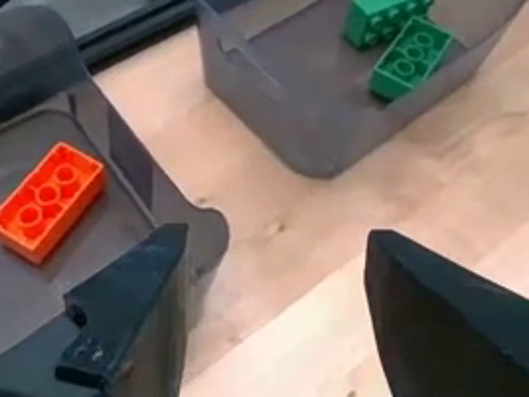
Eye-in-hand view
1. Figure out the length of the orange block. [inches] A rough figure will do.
Taking its longest dimension, the orange block measures about 3 inches.
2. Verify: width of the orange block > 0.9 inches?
Yep
